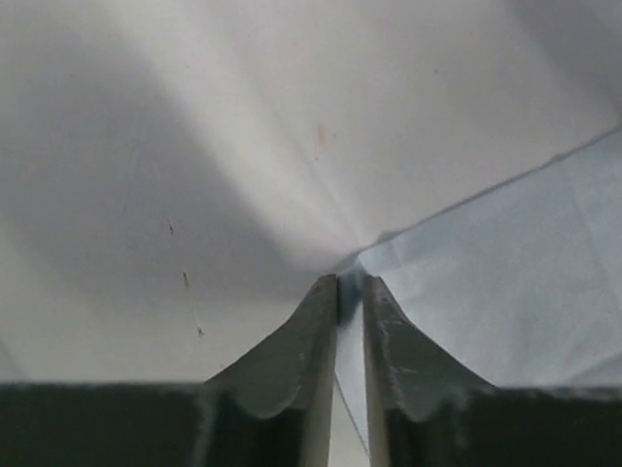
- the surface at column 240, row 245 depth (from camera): 15 cm
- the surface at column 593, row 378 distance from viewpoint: 16 cm
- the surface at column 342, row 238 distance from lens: 15 cm
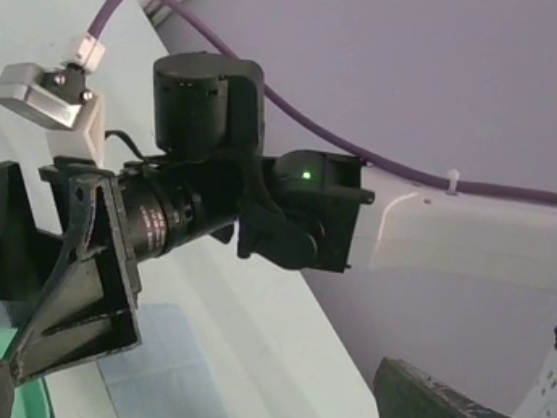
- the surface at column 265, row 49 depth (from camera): 96 cm
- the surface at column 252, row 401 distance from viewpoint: 62 cm
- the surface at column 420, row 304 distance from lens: 91 cm
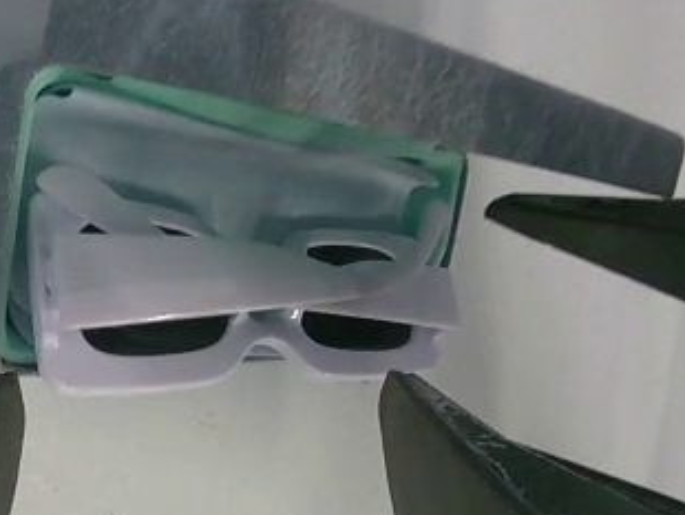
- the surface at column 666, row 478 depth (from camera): 55 cm
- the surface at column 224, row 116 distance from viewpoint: 22 cm
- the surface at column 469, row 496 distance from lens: 10 cm
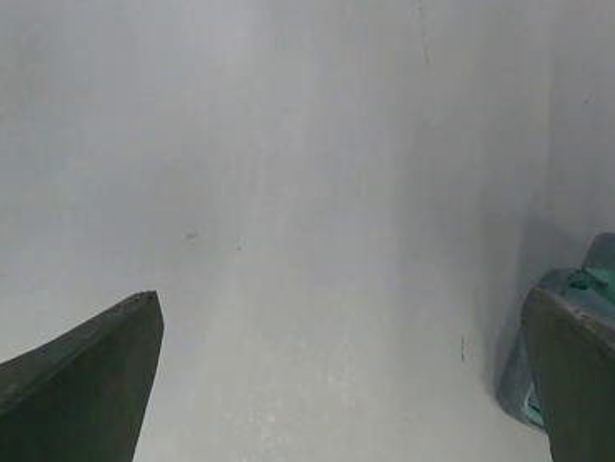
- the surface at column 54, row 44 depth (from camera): 20 cm
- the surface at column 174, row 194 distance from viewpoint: 21 cm
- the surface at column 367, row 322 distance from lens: 24 cm
